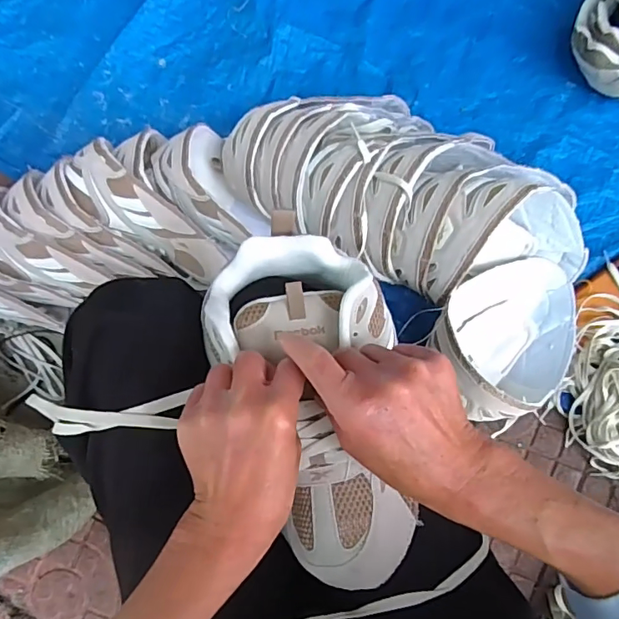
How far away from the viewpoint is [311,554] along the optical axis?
31.1 centimetres

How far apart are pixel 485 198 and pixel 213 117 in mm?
441

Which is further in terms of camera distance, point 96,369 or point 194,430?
point 96,369

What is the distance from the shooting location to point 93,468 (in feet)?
1.087

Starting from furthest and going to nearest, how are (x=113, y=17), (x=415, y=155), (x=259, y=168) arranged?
(x=113, y=17)
(x=259, y=168)
(x=415, y=155)

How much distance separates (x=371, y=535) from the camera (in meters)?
0.307

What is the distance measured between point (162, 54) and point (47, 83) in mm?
178

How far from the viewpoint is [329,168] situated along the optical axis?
1.945 feet

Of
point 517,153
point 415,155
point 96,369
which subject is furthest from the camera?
point 517,153

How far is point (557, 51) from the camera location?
0.765m

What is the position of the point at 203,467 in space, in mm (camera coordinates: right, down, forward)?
(-59, 89, 265)

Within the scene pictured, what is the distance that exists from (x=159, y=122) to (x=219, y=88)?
0.103 metres

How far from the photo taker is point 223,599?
24.9cm

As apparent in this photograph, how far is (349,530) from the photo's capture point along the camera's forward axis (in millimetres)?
306

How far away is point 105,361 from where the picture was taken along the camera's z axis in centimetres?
31.8

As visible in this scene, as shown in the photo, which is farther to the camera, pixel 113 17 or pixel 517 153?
pixel 113 17

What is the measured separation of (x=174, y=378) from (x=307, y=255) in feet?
0.412

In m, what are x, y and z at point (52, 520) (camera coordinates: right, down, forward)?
(-0.306, 0.254, 0.556)

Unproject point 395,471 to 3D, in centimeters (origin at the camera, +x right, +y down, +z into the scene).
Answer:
(4.7, 8.9, 25.6)

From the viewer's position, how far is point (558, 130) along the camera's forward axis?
2.425 feet

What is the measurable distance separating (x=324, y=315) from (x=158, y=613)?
205 mm

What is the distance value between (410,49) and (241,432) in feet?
2.327

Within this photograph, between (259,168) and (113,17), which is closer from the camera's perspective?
(259,168)
